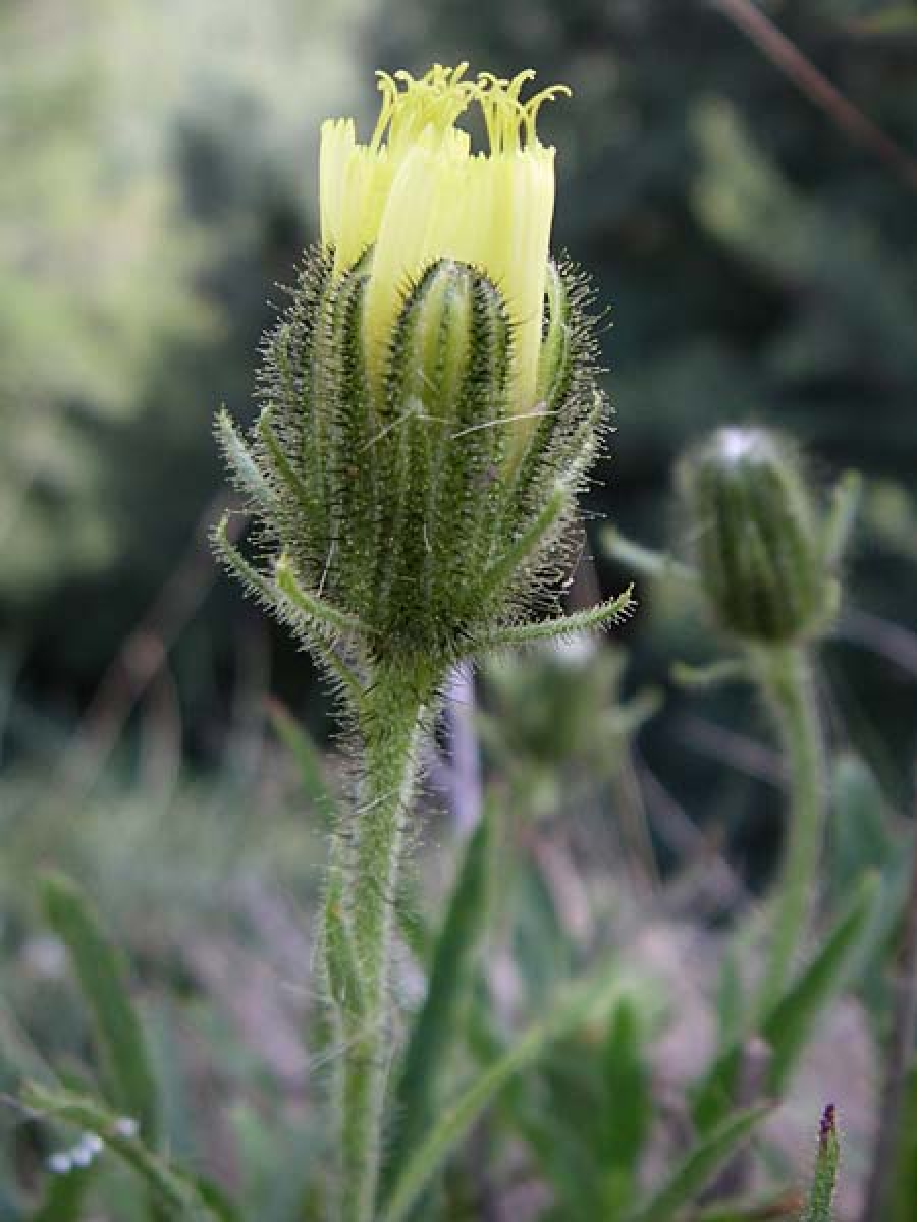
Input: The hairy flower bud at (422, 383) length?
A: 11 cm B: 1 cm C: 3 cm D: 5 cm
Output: C: 3 cm
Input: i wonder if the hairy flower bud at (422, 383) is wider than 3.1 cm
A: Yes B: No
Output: B: No
